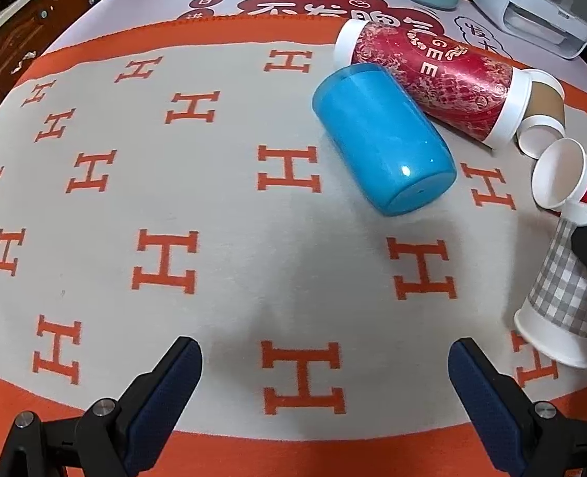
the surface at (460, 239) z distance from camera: 217 mm
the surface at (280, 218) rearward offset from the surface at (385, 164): 33 mm
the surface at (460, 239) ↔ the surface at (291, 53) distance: 260 mm
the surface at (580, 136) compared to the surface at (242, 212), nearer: The surface at (242, 212)
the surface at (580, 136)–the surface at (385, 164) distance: 374 mm
